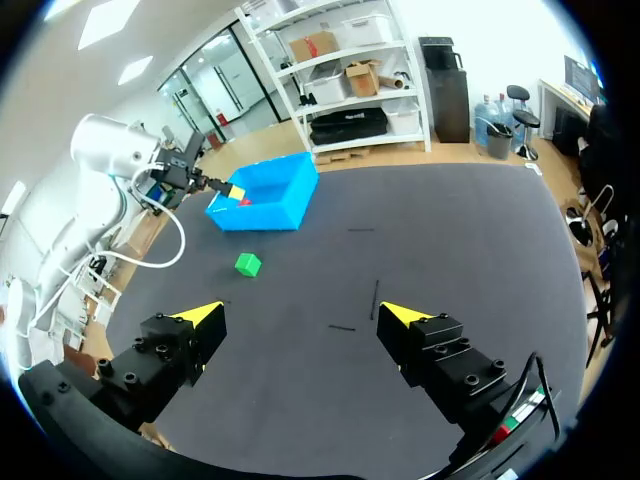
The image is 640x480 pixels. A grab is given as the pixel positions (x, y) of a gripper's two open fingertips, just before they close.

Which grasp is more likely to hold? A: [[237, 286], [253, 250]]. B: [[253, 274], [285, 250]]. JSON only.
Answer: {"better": "A", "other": "finger_hits_object"}

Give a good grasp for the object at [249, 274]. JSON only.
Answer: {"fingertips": [[237, 279], [266, 256]]}

